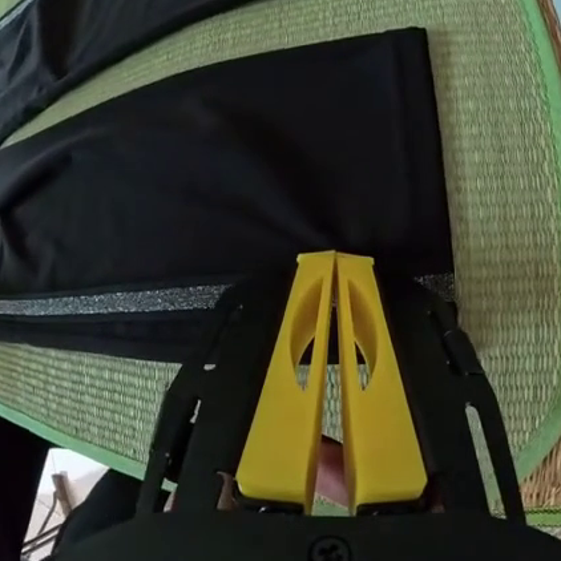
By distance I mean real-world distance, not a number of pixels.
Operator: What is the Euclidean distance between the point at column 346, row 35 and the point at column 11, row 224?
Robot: About 31.2 cm
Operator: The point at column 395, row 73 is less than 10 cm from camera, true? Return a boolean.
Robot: False
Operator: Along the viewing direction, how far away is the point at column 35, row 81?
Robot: About 31.3 cm
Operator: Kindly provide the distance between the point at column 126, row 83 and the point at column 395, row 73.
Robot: About 20.8 cm
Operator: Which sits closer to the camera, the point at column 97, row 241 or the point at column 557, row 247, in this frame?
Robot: The point at column 557, row 247
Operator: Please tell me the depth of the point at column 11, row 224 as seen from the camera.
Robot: About 28.8 cm
